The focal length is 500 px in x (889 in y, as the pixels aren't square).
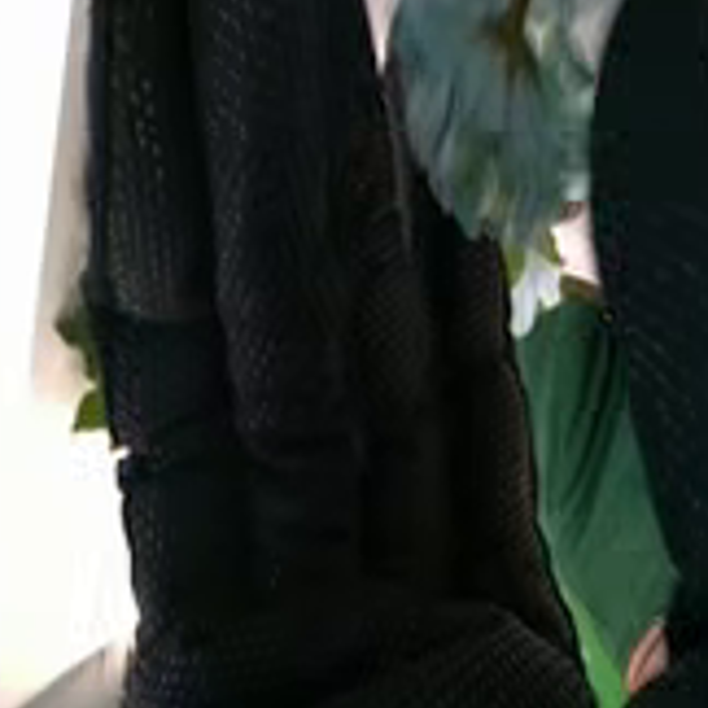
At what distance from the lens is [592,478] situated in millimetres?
748

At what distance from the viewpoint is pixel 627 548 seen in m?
0.721

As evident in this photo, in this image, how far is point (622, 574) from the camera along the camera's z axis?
0.725 meters

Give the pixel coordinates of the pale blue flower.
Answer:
[482, 93]

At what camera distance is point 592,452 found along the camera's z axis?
2.441 feet
